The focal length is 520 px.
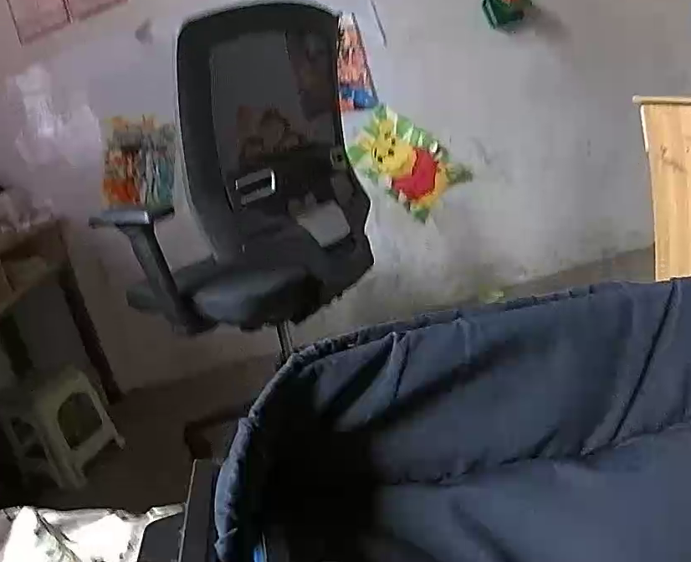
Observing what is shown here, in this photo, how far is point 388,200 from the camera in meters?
1.859

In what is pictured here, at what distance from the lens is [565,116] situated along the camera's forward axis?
1935 millimetres

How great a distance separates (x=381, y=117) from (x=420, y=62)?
0.882ft

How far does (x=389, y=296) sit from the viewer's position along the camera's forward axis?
6.378ft

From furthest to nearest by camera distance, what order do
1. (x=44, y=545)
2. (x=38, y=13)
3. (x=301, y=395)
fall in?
(x=38, y=13), (x=44, y=545), (x=301, y=395)

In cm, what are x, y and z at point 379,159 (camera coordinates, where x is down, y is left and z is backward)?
(-43.1, -13.1, -181.6)

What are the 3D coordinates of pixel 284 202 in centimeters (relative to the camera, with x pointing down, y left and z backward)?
(-14.7, 11.0, -95.7)

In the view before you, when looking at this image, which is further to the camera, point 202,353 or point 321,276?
point 202,353

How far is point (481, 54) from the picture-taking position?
1.807 metres

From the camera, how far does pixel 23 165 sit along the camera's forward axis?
4.982 ft

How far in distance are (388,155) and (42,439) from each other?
1.465 m

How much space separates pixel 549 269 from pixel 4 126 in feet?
7.101

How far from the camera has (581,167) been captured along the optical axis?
2.001 meters

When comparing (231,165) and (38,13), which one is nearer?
(231,165)

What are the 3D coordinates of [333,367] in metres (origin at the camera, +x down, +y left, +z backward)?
(0.018, 0.002, -0.106)

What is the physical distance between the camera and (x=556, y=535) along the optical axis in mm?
105

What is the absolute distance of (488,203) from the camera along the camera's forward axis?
76.49 inches

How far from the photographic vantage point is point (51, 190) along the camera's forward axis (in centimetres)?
156.7

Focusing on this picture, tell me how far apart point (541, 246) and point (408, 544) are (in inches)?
82.84

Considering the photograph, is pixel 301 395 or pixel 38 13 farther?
pixel 38 13

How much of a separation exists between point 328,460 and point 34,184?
1824 millimetres

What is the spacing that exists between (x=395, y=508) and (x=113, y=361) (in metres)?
1.874

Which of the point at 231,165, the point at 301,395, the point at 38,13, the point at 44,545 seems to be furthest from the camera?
the point at 38,13
